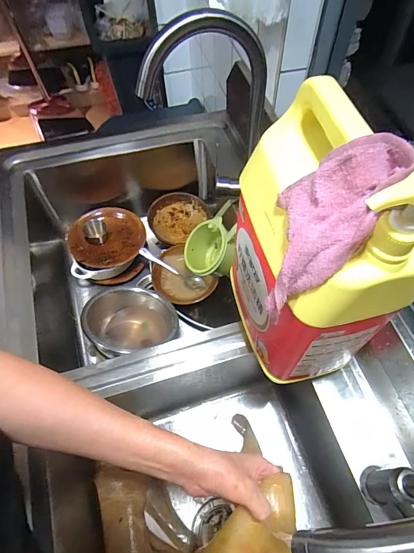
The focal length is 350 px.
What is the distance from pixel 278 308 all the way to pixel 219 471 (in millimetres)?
186

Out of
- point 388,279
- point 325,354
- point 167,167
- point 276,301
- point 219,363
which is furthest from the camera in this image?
point 167,167

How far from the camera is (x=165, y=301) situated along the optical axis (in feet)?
2.704

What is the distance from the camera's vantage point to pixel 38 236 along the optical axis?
949mm

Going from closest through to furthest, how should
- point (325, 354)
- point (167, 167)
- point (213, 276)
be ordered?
point (325, 354) → point (213, 276) → point (167, 167)

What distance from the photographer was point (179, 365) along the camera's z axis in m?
0.570

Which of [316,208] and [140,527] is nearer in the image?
[316,208]

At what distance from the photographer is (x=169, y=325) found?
0.824m

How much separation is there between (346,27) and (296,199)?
407 mm

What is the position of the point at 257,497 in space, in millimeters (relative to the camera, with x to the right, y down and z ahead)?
(55, 238, 349)

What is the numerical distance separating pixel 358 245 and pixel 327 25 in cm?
43.6

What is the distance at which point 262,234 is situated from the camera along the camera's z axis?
49.6 cm

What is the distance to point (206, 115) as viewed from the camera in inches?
35.39

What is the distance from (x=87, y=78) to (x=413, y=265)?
8.566ft

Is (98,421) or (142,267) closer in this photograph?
(98,421)

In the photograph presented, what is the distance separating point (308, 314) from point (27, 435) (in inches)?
11.57

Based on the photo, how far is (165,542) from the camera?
1.936ft

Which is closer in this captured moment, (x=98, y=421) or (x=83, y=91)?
(x=98, y=421)

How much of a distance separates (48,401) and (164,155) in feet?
2.541

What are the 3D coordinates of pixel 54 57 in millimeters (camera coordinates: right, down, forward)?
(-939, -1350, 2430)

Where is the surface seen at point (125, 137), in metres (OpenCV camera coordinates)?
(-0.186, -0.319, 0.876)

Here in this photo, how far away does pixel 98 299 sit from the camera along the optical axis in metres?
0.797

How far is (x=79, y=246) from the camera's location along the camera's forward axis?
92.0cm
